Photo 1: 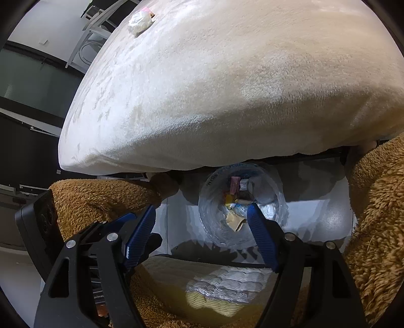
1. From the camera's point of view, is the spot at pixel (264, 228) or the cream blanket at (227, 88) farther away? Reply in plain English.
The cream blanket at (227, 88), it's more distant.
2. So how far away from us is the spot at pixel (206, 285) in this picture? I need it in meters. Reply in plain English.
It's about 0.293 metres away.
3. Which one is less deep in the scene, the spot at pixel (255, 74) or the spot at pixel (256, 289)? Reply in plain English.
The nearer one is the spot at pixel (255, 74).
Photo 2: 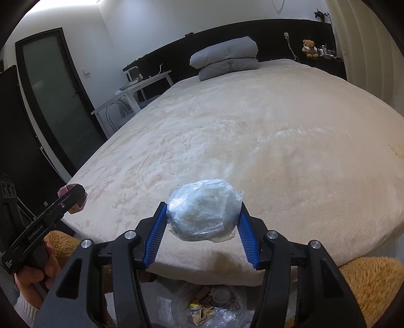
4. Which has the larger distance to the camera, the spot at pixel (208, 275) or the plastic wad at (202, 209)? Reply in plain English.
It would be the spot at pixel (208, 275).
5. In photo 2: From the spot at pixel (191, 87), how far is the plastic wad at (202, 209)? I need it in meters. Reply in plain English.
It comes to 1.278 metres.
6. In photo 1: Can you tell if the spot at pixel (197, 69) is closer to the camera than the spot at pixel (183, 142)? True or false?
True
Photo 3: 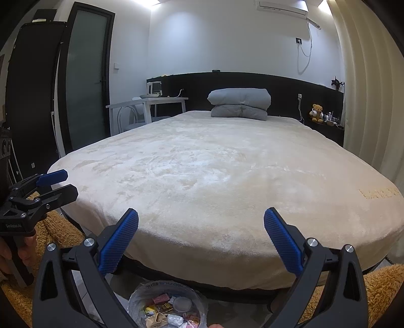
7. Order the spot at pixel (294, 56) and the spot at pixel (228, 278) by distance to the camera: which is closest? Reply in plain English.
That would be the spot at pixel (228, 278).
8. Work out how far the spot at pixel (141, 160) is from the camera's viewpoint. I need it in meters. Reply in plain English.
The spot at pixel (141, 160) sits about 0.464 metres away.
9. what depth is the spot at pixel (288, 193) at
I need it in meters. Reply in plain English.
It's roughly 0.300 metres from the lens.
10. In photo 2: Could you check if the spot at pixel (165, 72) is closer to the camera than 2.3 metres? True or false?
True
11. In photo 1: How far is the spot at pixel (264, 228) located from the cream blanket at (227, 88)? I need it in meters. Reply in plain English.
Close to 0.113 metres.
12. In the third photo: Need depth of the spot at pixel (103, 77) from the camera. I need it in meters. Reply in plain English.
The spot at pixel (103, 77) sits about 1.296 metres away.
